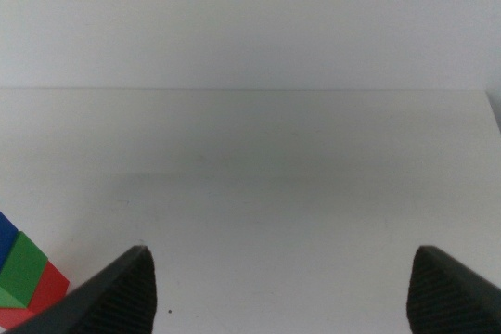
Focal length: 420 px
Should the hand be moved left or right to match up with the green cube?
left
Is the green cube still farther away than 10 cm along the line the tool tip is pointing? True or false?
true
